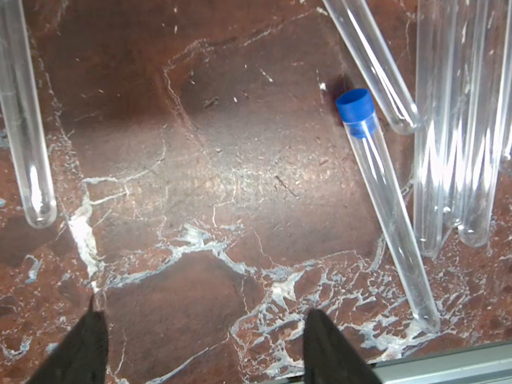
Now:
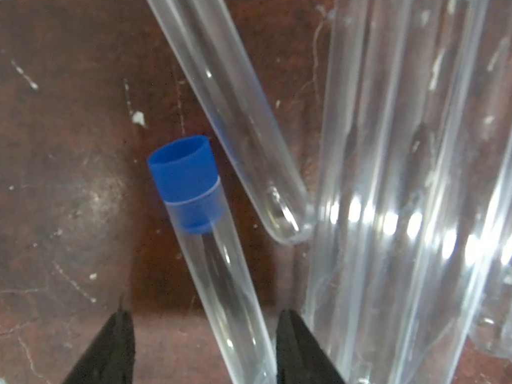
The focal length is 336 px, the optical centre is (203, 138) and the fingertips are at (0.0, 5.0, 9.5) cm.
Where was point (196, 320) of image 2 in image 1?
[354, 196]
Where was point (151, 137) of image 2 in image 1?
[330, 95]
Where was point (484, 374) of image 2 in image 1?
[508, 195]
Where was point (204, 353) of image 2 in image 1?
[357, 217]
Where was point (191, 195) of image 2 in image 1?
[360, 119]
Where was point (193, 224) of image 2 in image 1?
[360, 133]
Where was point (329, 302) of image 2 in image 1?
[428, 167]
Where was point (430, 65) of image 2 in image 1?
[461, 31]
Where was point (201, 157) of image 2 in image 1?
[366, 99]
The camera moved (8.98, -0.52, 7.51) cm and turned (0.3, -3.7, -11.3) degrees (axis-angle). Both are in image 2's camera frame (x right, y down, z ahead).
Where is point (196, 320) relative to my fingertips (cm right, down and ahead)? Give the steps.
In image 1: (354, 196)
Lens distortion: small
With the camera's turn undone = (354, 196) rotated by (-0.3, 3.7, 11.3) degrees = (366, 231)
Shift in x = 366 − 196 = 170 px
Pixels from centre = 366 − 203 = 163 px
Depth = (focal length × move right − pixels from centre × move ahead) / shift = (336 × 8.98 − 163 × 7.51) / 170 = (3017.28 − 1224.13) / 170 = 1793.15 / 170 = 10.5 cm
Right of the camera ≈ -0.2 cm
Down from the camera ≈ 5.3 cm
From the fingertips = (right, down, depth) − fingertips = (-0.2, 5.3, 10.5) − (0.0, 5.0, 9.5) = (-0.2, 0.3, 1.0) cm
Between the fingers? maybe
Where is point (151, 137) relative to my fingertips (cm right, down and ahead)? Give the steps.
In image 1: (330, 95)
Lens distortion: small
With the camera's turn undone = (330, 95) rotated by (-0.3, 3.7, 11.3) degrees = (361, 124)
Shift in x = 361 − 151 = 210 px
Pixels from centre = 361 − 203 = 158 px
Depth = (focal length × move right − pixels from centre × move ahead) / shift = (336 × 8.98 − 158 × 7.51) / 210 = (3017.28 − 1186.58) / 210 = 1830.7 / 210 = 8.7 cm
Right of the camera = (x − centre x) × depth / focal length = (151 − 203) × 8.7 / 336 = -1.3 cm
Down from the camera = (y − centre y) × depth / focal length = (137 − 138) × 8.7 / 336 = 0.0 cm
From the fingertips = (right, down, depth) − fingertips = (-1.3, 0.0, 8.7) − (0.0, 5.0, 9.5) = (-1.3, -5.0, -0.8) cm
Between the fingers? no
